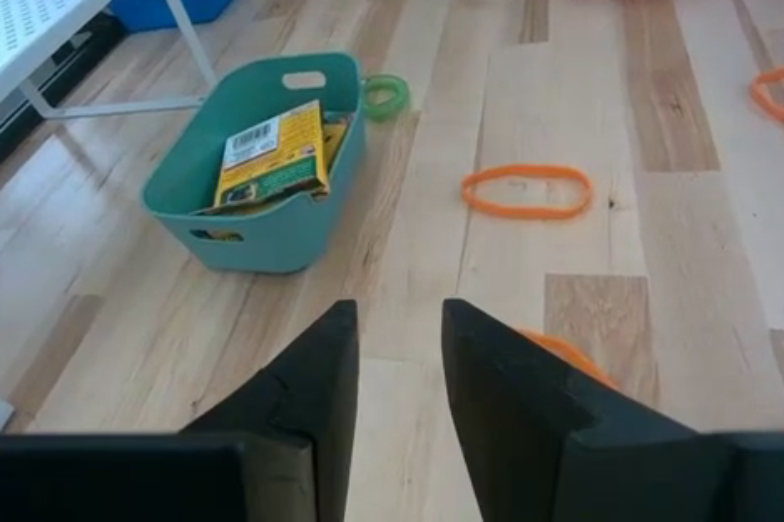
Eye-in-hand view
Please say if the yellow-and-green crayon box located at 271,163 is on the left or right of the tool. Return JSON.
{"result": "left"}
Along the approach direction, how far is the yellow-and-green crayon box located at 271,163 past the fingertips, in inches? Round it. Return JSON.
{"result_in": 9}
